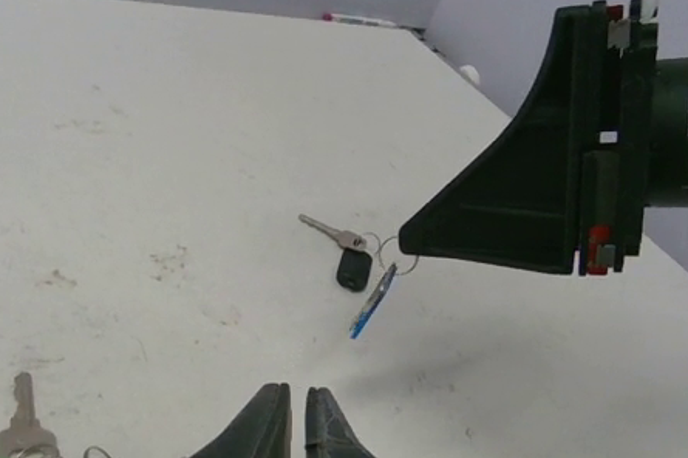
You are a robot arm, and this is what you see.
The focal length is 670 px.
<question>From the camera's view, to sweep the silver key at (27, 438) away from the gripper, do you sweep to the right?
[A] no
[B] yes</question>
<answer>[A] no</answer>
<question>Suppose the silver key at (27, 438) and the blue-tagged key at (390, 274) swapped positions. From the camera's view, which side of the silver key at (27, 438) would the blue-tagged key at (390, 274) sit on, left or right?
[A] left
[B] right</question>
<answer>[A] left</answer>
<question>After giving the photo a quarter turn to the right, is the gripper above or below the blue-tagged key at (390, 274)?
[A] below
[B] above</question>
<answer>[B] above</answer>
